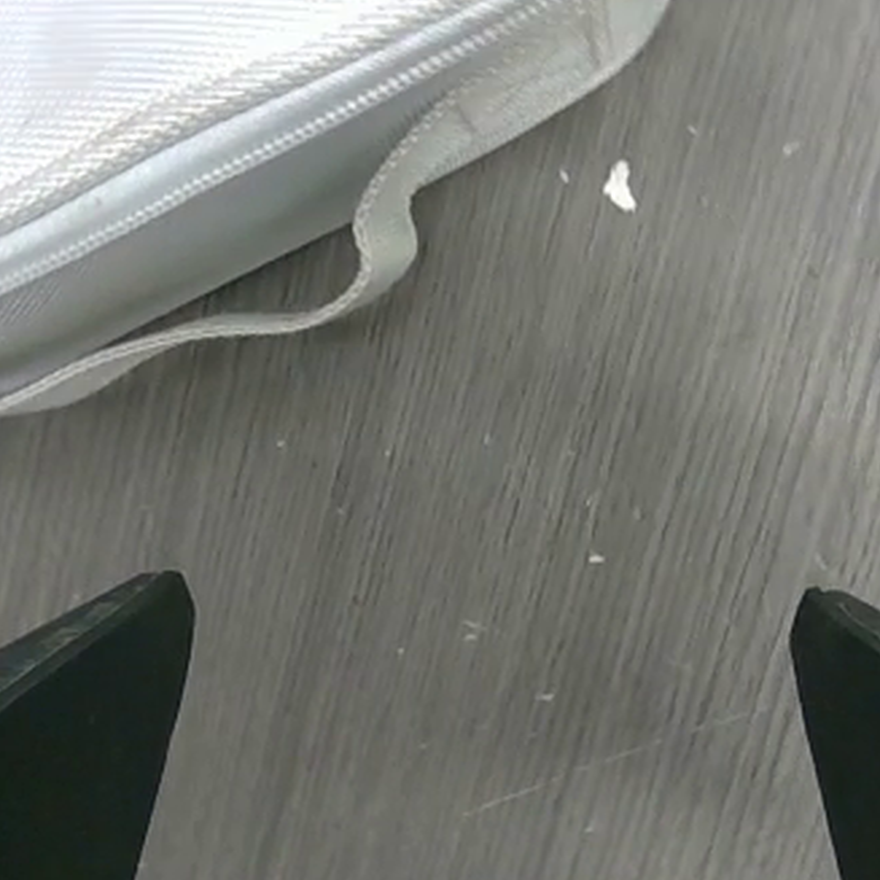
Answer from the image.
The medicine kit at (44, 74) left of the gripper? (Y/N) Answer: Y.
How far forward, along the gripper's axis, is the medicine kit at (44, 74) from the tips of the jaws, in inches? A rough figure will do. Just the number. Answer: 2
